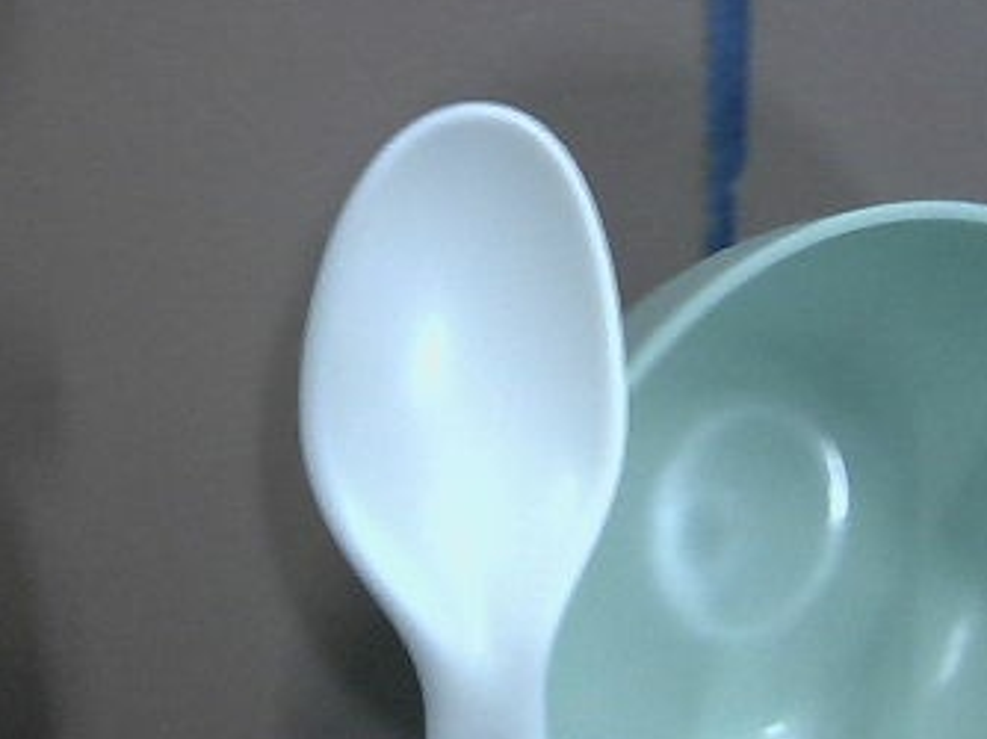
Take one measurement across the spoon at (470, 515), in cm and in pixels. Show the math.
Real span: about 3.3 cm
Endpoints: (326, 515), (604, 515)
Apparent span = 604 - 326 = 278 px
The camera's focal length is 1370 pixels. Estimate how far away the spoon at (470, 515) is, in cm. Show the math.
Distance = focal length * real span / apparent span = 1370 * 3.3 / 278 = 16.3 cm
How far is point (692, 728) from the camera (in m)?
0.260
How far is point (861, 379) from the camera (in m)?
0.265
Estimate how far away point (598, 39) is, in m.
0.258
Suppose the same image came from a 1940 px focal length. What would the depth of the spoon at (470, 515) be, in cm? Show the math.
Distance = focal length * real span / apparent span = 1940 * 3.3 / 278 = 23.0 cm
